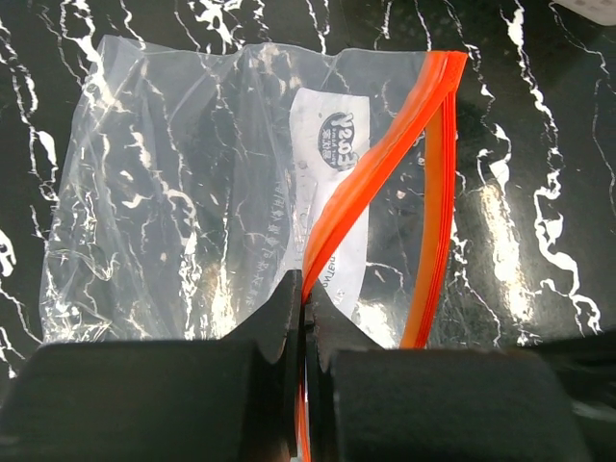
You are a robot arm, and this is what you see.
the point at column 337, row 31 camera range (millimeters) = 284
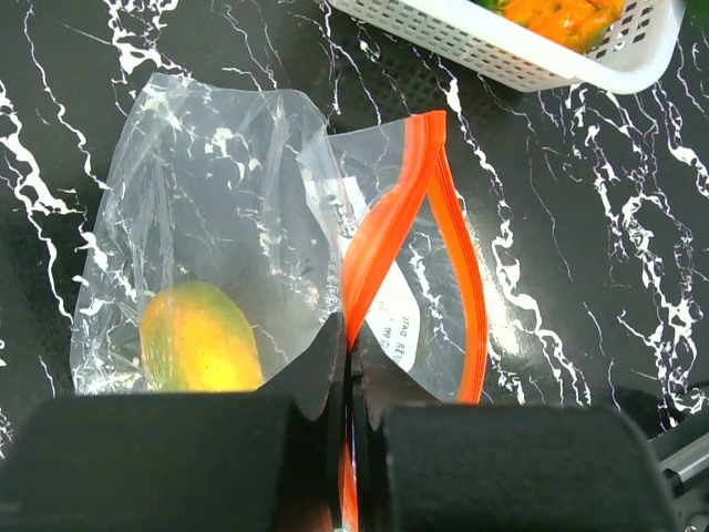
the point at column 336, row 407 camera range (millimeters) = 72
